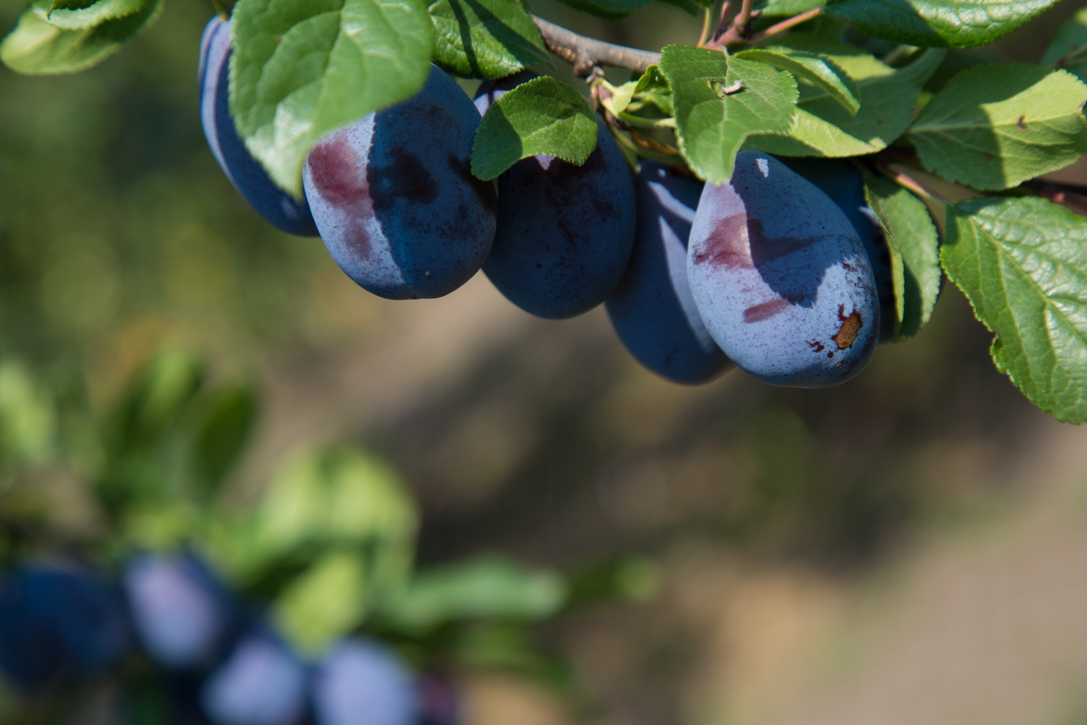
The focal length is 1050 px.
How much is the distance from the dark blue plum @ [560, 225] to the cluster of plums @ [591, 236] in cm? ~0.7 centimetres
how long is the thing, the cluster of plums @ [591, 236]
Report lengths in cm. About 12.9 centimetres, I think.
What's the dark blue plum @ [560, 225]'s width in cm? My estimate is 2.7 centimetres.
how long is the dark blue plum @ [560, 225]
Report lengths in cm. My estimate is 4.7 centimetres.
From this vantage point, how far off is the cluster of plums @ [591, 236] in cm? 20.2 centimetres or so.
